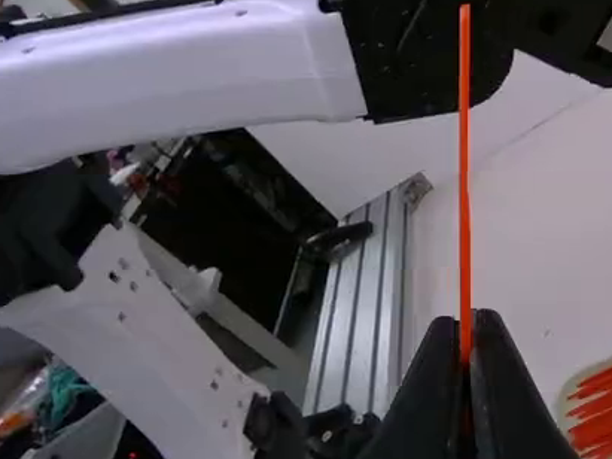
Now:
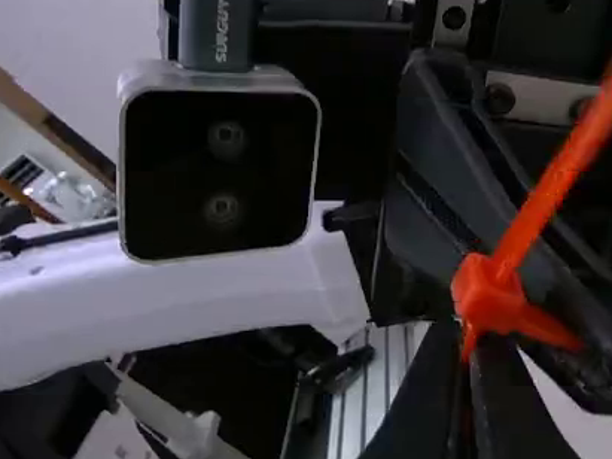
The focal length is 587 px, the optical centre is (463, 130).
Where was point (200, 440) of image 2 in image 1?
[202, 290]
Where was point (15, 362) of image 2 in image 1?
[11, 159]
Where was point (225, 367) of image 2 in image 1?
[230, 233]
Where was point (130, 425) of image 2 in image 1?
[133, 243]
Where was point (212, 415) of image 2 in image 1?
[214, 270]
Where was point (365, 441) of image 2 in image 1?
[357, 304]
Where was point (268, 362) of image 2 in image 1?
[271, 234]
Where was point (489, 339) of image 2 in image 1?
on the gripper
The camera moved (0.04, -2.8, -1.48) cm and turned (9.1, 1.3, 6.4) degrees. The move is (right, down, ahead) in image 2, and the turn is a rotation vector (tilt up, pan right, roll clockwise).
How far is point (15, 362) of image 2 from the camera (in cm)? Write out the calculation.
In image 1: (11, 159)
Lens distortion: too large to triangulate
Estimated depth ≈ 24.5 cm
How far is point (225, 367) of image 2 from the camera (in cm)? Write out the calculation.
In image 1: (230, 233)
Lens distortion: small
Without the rotation = (230, 233) rotated by (-9.1, -1.3, -6.4) degrees = (222, 362)
Shift in y = 362 - 367 = -5 px, too small to triangulate
Estimated depth ≈ 202.1 cm
